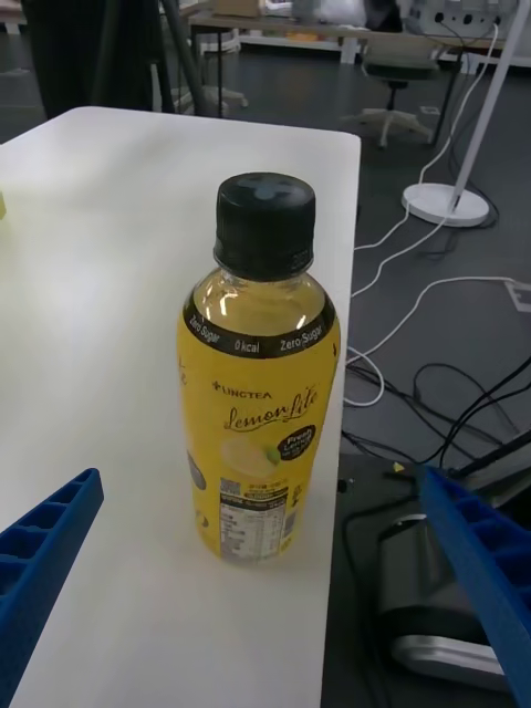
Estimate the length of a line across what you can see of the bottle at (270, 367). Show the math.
Real size ≈ 5.8 cm
Edge pixels: (178, 367), (335, 367)
Size in pixels = 335 − 178 = 157 px
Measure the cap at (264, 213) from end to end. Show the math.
Real size ≈ 3.3 cm
Edge pixels: (261, 280), (267, 173)
Size in pixels = √((267 − 261)² + (280 − 173)²) = 107 px
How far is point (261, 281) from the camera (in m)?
0.133
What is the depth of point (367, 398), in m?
1.350
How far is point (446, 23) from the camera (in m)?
2.100
